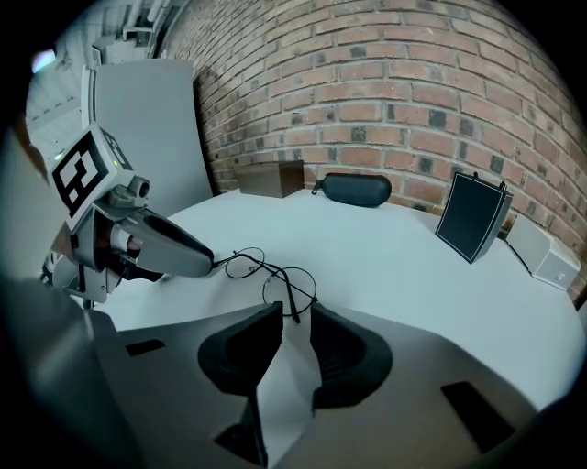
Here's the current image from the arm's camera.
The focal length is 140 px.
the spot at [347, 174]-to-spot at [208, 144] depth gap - 334 millimetres
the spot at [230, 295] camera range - 142 millimetres
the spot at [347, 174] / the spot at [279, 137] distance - 284 millimetres
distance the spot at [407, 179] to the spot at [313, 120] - 305 millimetres
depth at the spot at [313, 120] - 330 millimetres
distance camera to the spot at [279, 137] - 414 millimetres
